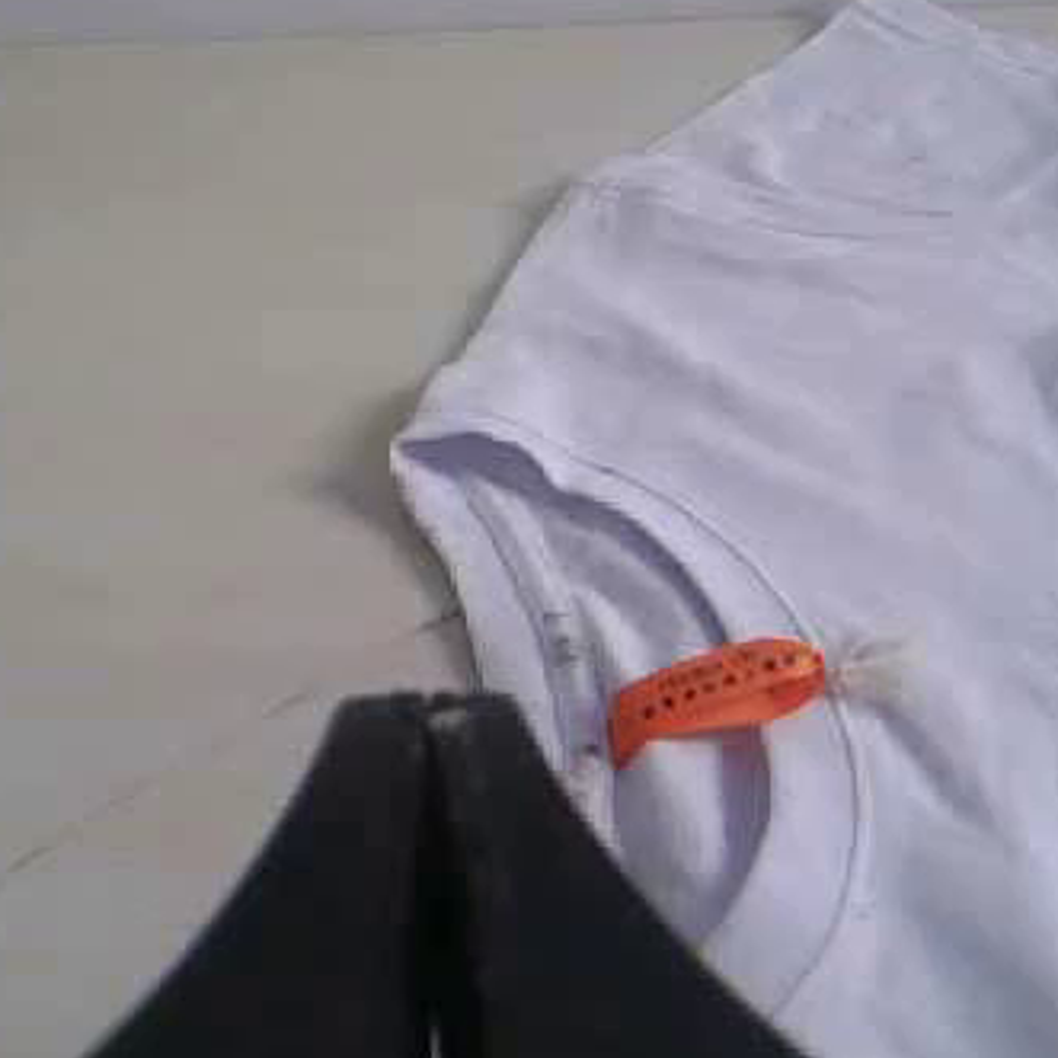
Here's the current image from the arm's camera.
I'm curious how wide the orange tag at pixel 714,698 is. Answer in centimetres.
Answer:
1.9 cm.
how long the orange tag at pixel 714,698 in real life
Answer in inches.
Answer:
2.0 in.
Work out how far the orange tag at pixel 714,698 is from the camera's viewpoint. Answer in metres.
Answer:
0.348 m.
